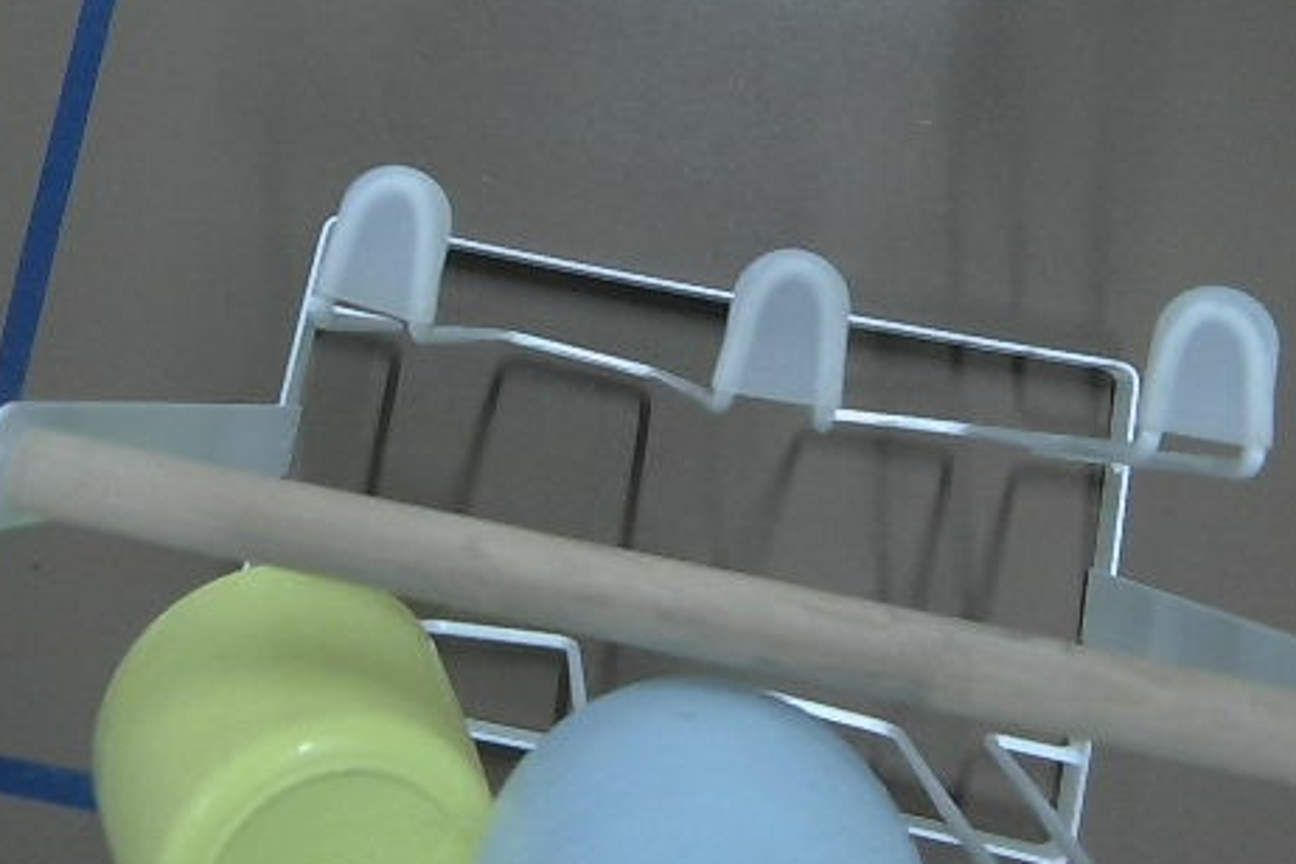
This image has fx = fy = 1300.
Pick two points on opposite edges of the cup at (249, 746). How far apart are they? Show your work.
Actual span ≈ 6.6 cm
Edges: (96, 746), (472, 746)
Span in the image = 472 - 96 = 376 px
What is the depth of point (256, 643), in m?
0.245
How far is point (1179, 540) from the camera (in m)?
0.356
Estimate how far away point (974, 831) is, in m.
0.345
